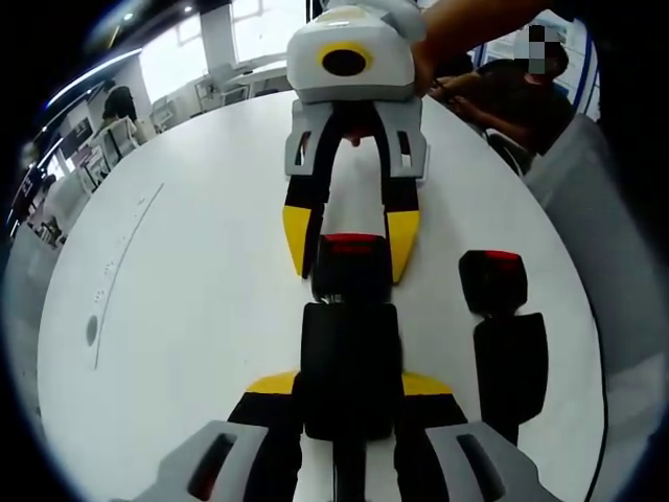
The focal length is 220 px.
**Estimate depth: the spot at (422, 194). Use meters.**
approx. 0.209 m

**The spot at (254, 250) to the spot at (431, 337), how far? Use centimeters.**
approx. 15.1 cm

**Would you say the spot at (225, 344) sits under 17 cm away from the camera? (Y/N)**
Y

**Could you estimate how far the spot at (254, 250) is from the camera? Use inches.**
approx. 6.8 in

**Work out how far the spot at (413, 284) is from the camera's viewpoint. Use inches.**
approx. 6.1 in

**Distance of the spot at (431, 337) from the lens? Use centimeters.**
approx. 13.5 cm

